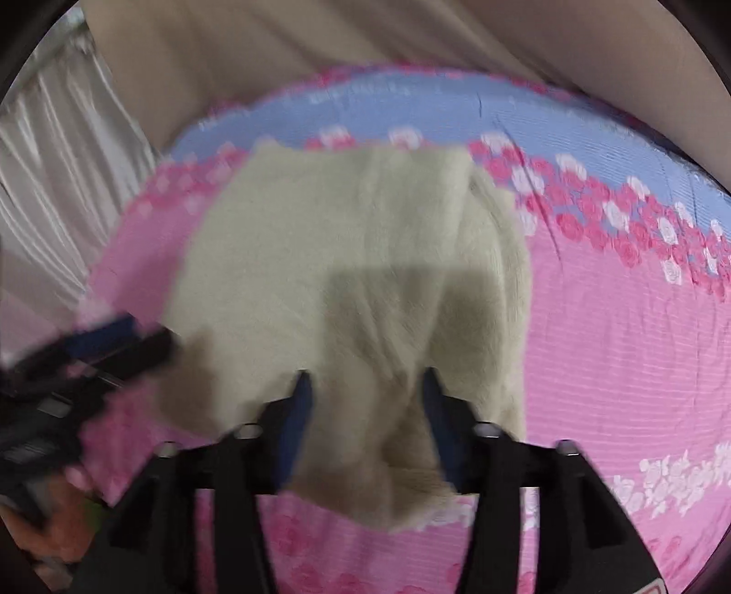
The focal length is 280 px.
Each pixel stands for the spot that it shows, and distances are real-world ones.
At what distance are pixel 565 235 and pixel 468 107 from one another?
0.228 m

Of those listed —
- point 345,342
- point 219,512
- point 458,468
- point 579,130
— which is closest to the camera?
point 219,512

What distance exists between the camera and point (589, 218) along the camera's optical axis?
0.214m

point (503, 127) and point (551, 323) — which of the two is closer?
point (551, 323)

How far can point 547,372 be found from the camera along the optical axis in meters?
0.162

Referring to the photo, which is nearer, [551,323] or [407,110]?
[551,323]

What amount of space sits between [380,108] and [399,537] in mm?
466

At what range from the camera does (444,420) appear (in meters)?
0.084

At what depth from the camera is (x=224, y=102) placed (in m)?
0.440

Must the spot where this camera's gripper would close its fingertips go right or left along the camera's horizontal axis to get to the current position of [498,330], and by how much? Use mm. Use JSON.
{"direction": "right", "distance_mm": 60}

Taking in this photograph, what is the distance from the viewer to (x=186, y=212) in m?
0.309

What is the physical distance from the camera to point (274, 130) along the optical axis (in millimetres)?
355

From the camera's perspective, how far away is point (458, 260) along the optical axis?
0.131m

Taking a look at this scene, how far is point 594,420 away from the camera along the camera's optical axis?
13.7cm

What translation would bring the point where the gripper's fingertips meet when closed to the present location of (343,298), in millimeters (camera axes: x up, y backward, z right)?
(41, -10, -13)

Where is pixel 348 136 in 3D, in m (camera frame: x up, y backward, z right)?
(0.216, -0.311, -0.024)

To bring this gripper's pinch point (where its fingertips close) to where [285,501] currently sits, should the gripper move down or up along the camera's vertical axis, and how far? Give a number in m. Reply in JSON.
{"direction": "down", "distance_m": 0.096}

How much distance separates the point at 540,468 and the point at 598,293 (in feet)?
0.673

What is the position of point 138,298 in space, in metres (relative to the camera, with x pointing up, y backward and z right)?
(0.010, -0.270, -0.291)

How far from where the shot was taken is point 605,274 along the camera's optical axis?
0.190 metres

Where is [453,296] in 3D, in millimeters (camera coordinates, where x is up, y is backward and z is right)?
(5, -128, 40)

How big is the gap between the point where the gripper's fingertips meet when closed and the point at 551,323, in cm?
15.4

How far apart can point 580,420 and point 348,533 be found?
6.87 inches

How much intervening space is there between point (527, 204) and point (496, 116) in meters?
0.165

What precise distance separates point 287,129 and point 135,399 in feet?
1.333

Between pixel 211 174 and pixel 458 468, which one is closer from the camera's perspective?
pixel 458 468

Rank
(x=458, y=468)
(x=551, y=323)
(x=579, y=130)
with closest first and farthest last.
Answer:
(x=458, y=468) → (x=551, y=323) → (x=579, y=130)
